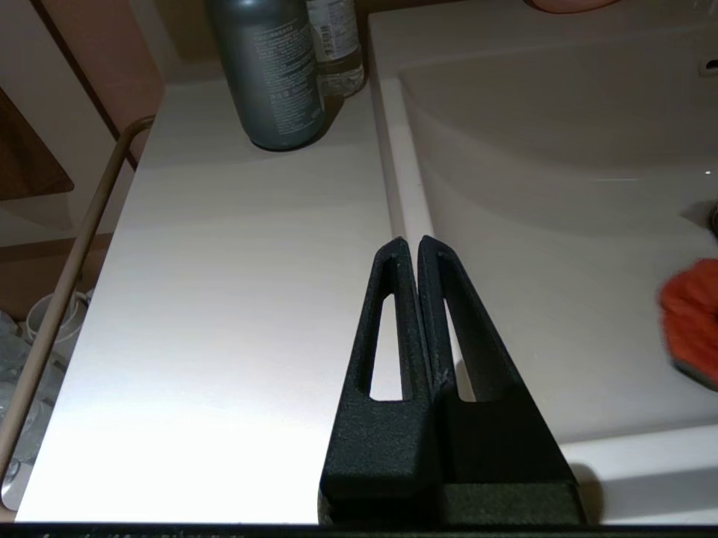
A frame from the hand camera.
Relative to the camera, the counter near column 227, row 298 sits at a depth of thirty-four centimetres.
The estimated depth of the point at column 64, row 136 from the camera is sixty centimetres.
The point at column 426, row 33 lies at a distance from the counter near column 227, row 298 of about thirty centimetres.
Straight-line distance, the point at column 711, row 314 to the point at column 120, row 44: sixty-one centimetres.
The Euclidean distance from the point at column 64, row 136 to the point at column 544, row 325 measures sixty centimetres.
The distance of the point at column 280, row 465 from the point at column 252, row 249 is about seventeen centimetres.
